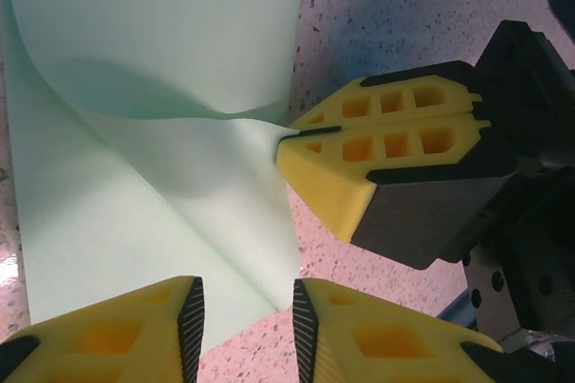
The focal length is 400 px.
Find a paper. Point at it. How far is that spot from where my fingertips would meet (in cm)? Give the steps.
Where the fingertips would meet: at (248, 295), depth ≈ 9.3 cm
Paper: at (147, 8), depth ≈ 11.5 cm
Forward = object depth − fingertip depth = 11.5 − 9.3 = 2.2 cm
Right of the fingertips ≈ -2.9 cm
Down from the fingertips ≈ -7.4 cm
Straight-line distance = √(forward² + right² + down²) = √(2.2² + (-2.9)² + (-7.4)²) = 8.2 cm
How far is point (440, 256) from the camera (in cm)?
14.7
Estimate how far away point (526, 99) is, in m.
0.132
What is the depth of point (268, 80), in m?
0.150
